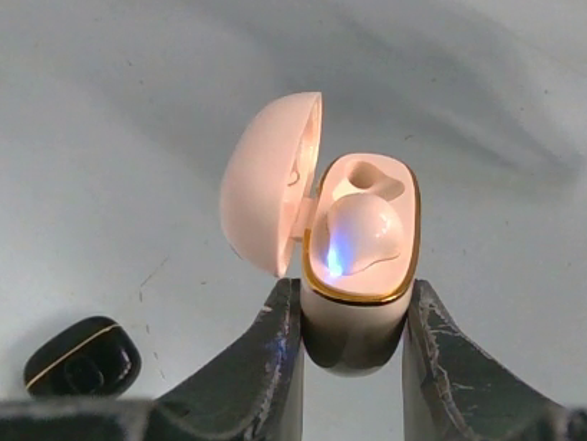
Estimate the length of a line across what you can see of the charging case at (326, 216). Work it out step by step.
Actual size ≈ 5.2 cm
Opposite edges: (255, 117), (403, 322)
Apparent size = √((403 - 255)² + (322 - 117)²) = 253 px
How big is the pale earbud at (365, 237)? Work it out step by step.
Actual size ≈ 1.4 cm
Opposite edges: (365, 193), (365, 269)
Apparent size = 269 - 193 = 76 px
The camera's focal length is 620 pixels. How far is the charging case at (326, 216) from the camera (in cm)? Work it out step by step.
Distance from the camera = focal length × actual size / apparent size = 620 × 5.2 / 253 = 12.7 cm
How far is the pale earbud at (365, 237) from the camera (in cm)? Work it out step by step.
Distance from the camera = focal length × actual size / apparent size = 620 × 1.4 / 76 = 11.4 cm
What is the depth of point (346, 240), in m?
0.113
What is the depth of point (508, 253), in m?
0.386
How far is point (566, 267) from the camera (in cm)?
38.7
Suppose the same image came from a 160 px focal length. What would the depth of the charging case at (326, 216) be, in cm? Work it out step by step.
Distance from the camera = focal length × actual size / apparent size = 160 × 5.2 / 253 = 3.3 cm
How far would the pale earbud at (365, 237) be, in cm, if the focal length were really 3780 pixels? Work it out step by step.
Distance from the camera = focal length × actual size / apparent size = 3780 × 1.4 / 76 = 69.6 cm
